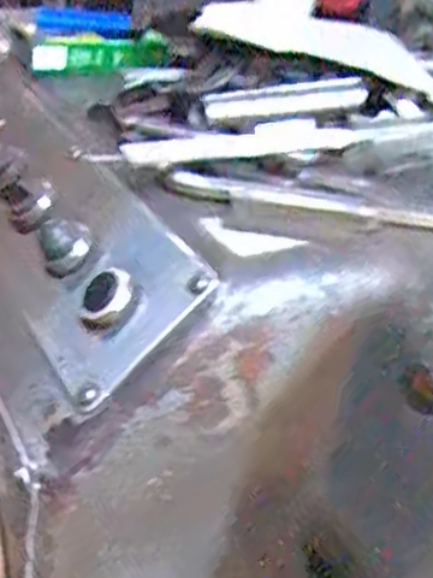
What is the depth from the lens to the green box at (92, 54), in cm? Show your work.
Opposite edges: (31, 57), (169, 52)
Real size across the view ~ 9.7 cm
Size in pixels = sqrt((169 - 31)**2 + (57 - 52)**2) = 138 px
Focal length ~ 780 px
Distance from the camera = focal length * real size / size in pixels = 780 * 9.7 / 138 = 54.8 cm
